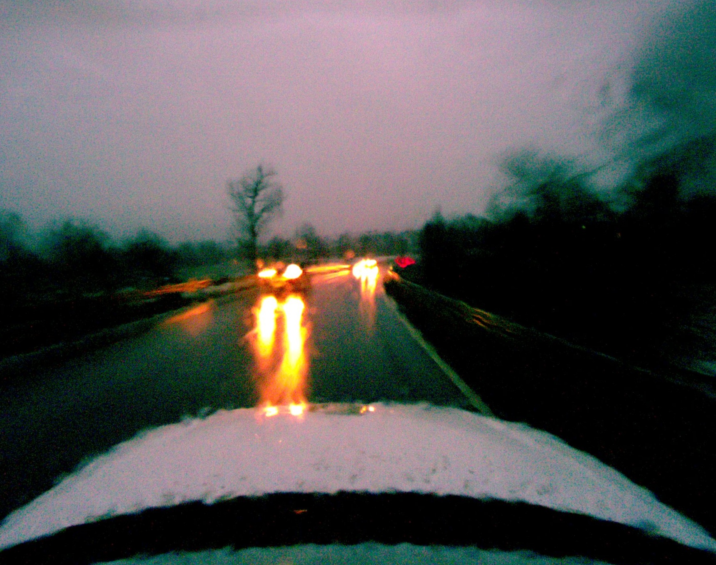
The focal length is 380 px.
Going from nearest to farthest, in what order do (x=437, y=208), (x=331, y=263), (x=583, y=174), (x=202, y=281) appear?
1. (x=583, y=174)
2. (x=202, y=281)
3. (x=437, y=208)
4. (x=331, y=263)

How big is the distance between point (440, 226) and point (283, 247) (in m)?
20.5

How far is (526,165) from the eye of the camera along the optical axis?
11753mm

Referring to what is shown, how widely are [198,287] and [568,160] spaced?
1375 centimetres

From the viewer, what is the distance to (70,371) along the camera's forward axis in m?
5.09

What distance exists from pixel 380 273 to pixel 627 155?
18.4 meters

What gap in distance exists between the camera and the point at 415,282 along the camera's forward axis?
13688 millimetres

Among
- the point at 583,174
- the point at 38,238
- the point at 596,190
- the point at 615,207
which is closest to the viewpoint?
the point at 615,207

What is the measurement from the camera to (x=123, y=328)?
28.5ft

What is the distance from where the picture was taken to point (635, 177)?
6.91 m

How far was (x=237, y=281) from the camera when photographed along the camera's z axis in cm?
1963

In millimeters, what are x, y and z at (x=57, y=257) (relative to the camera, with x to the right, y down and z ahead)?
(-14819, -1211, 17859)

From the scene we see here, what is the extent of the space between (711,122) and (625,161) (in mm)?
2279

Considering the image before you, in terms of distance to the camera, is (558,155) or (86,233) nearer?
(558,155)

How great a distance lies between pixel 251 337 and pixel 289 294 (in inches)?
460

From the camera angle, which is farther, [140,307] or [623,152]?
[140,307]

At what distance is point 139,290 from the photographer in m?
10.5

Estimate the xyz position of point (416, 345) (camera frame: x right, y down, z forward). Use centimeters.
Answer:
(101, 111, 711)

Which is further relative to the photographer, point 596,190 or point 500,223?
point 500,223

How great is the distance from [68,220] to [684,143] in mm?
22932

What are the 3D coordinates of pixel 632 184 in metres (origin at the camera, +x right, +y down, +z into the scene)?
(4.69, -1.70, 6.90)

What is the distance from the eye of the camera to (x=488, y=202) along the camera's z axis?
13.7m

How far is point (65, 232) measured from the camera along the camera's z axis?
58.9 feet
